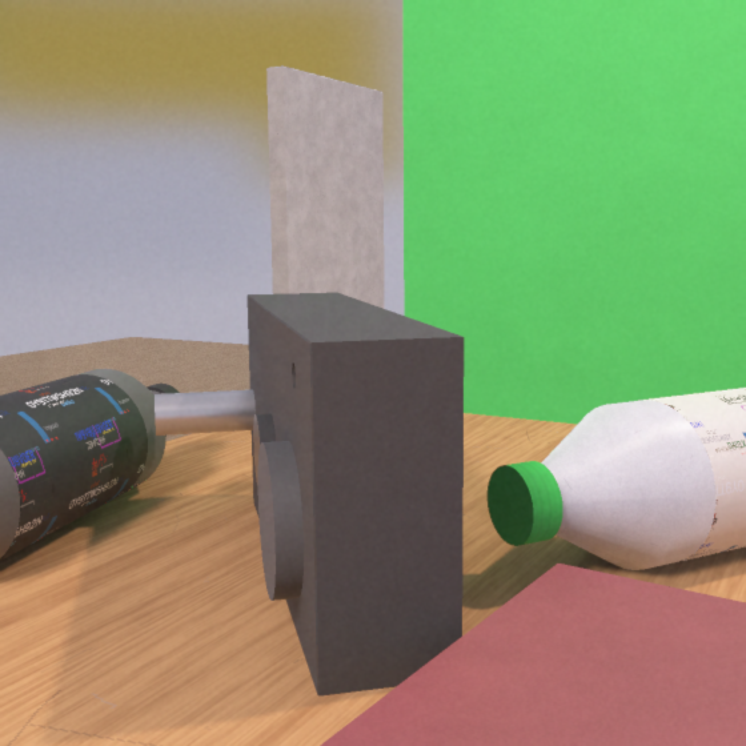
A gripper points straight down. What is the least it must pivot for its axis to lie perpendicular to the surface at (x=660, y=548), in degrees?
62
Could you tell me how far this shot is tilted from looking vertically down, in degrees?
81
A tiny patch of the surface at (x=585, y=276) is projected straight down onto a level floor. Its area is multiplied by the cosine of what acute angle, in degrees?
90
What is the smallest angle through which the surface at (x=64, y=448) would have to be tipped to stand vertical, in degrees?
22
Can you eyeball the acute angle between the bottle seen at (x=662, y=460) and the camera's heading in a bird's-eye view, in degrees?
64
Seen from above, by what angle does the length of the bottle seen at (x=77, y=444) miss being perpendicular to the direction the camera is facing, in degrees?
75
